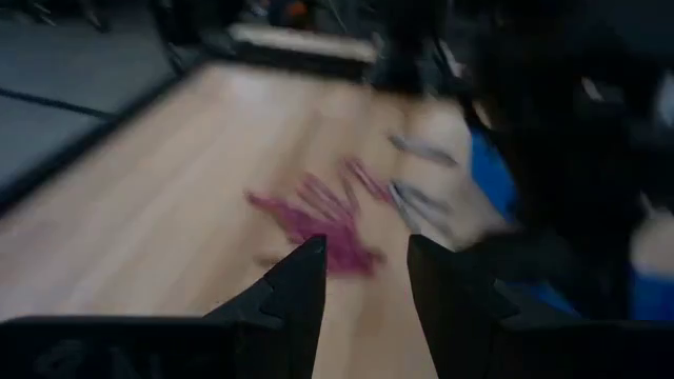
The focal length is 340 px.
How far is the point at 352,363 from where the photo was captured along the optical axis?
10.50 inches

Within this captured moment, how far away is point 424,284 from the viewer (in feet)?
0.295

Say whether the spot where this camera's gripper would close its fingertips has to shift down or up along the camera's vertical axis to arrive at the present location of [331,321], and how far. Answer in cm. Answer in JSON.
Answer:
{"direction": "down", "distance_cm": 9.1}

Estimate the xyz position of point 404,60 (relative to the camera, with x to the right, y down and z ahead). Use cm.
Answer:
(10.9, -22.0, 56.5)

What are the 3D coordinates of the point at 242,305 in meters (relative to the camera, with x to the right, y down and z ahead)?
(-0.018, 0.021, 0.062)

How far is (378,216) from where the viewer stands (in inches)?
15.03

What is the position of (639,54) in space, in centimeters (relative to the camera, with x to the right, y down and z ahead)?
(11.4, -5.3, 12.8)

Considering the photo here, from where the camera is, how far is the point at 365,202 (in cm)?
39.6

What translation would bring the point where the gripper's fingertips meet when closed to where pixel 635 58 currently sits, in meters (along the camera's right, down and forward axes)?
(0.104, -0.071, 0.021)

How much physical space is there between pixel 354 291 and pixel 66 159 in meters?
0.382

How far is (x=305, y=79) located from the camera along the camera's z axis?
616 millimetres

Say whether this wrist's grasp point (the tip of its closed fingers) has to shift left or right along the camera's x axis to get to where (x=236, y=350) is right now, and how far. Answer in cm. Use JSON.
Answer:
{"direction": "left", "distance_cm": 2.1}

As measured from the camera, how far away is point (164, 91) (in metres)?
0.550

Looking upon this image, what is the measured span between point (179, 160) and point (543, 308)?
449 mm

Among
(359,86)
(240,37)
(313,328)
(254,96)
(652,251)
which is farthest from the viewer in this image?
(240,37)

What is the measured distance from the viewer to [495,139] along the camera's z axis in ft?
0.725

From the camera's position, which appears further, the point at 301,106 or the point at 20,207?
the point at 301,106

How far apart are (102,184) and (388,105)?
415 mm

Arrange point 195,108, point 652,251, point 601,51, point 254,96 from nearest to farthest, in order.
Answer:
point 601,51, point 652,251, point 195,108, point 254,96

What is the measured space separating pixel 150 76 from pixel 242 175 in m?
2.398

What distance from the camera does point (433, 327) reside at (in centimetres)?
8.6

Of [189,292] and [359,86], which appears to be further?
[359,86]

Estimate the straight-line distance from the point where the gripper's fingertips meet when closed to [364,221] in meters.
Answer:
0.267

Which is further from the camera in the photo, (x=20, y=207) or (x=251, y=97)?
(x=251, y=97)

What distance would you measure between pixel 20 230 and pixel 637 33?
0.495 metres

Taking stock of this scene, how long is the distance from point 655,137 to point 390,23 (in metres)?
0.435

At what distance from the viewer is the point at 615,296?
0.200 metres
